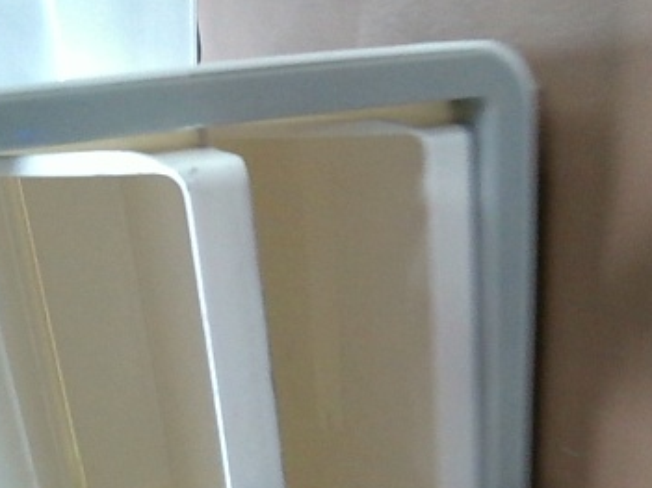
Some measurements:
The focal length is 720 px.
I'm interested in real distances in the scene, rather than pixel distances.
How far off is pixel column 530, row 2 from pixel column 279, row 383? -> 7.6 in
how far pixel column 249, row 251 from pixel column 404, row 160 -> 3.0 in
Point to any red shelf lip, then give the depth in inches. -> Not in frame
Which has the lower depth value, the thin white drawer lip located at column 236, row 344 or pixel column 290, row 17? -> The thin white drawer lip located at column 236, row 344
